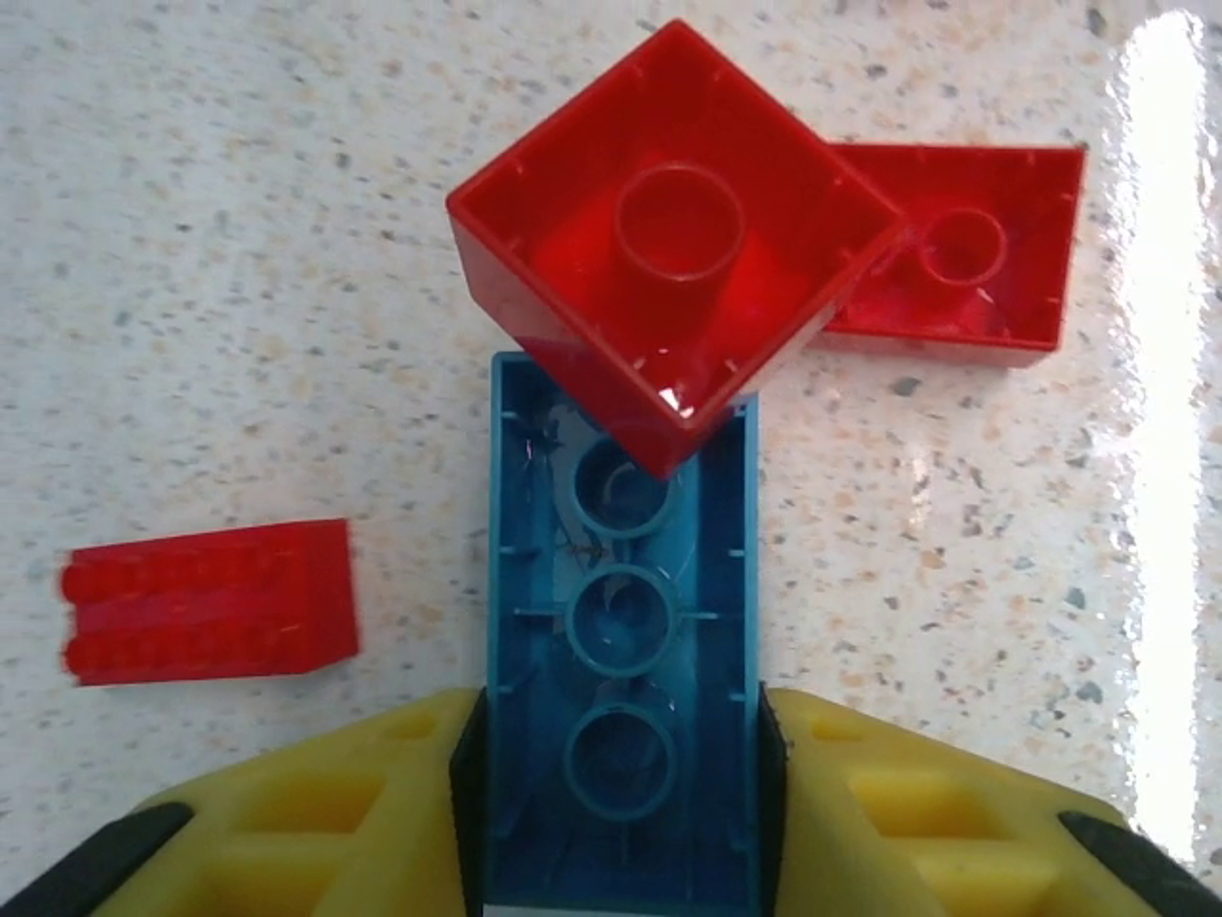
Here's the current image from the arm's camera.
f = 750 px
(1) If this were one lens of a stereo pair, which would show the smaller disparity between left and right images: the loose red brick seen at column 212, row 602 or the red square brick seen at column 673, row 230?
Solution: the loose red brick
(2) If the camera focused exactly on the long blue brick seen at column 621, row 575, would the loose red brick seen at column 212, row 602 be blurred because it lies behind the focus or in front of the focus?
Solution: behind the focus
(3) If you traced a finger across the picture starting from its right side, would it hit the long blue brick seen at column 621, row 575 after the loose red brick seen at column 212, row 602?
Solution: no
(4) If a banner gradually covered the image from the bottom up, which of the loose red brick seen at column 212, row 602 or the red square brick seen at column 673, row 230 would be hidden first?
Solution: the loose red brick
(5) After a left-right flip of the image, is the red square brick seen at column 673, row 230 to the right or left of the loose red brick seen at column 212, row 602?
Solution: left
